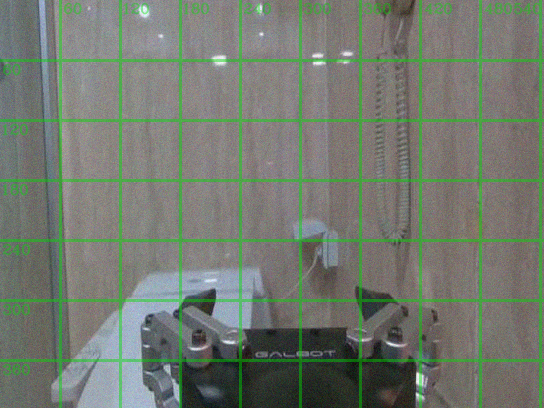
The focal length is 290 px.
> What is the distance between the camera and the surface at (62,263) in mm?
around 995 millimeters
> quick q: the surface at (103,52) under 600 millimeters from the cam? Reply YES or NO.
NO
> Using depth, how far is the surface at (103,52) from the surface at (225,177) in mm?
around 518 millimeters
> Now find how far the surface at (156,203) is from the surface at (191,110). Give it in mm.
around 267 millimeters
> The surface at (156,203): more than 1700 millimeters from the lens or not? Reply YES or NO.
NO
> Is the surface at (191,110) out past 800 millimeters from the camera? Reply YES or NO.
YES
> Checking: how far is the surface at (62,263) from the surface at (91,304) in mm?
around 143 millimeters
